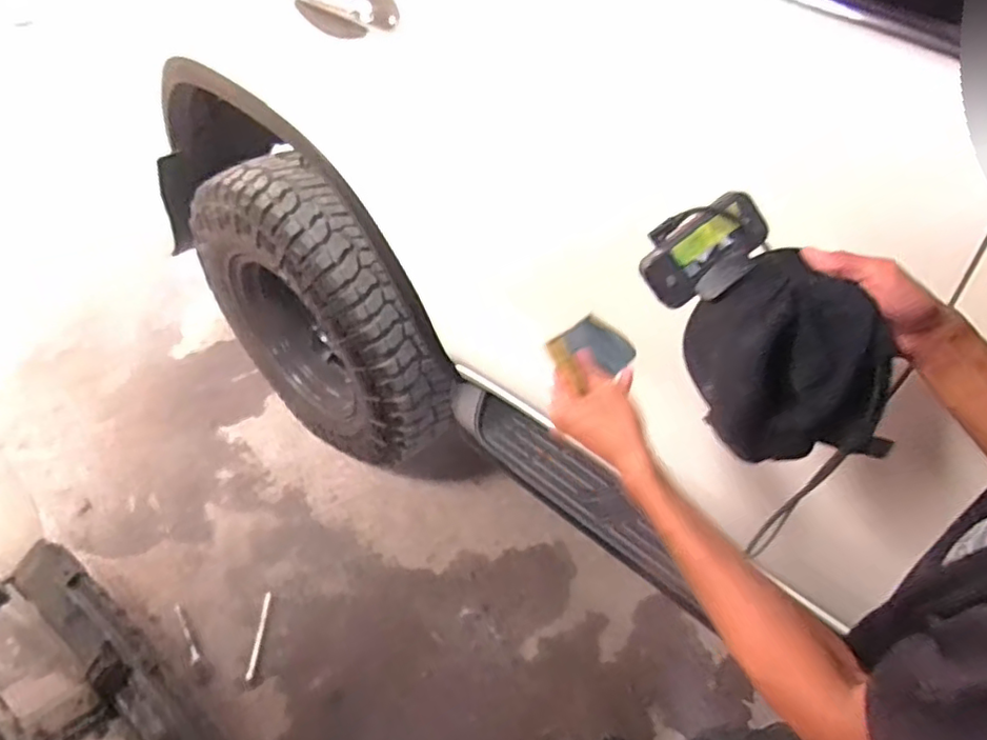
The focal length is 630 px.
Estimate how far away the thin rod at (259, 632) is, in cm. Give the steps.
Opposite edges: (270, 591), (248, 683)
Physical span: about 21.5 cm
Span in the image = sqrt((270 - 248)^2 + (683 - 591)^2) = 95 px
Depth = focal length * physical span / span in the image = 630 * 21.5 / 95 = 142.6 cm
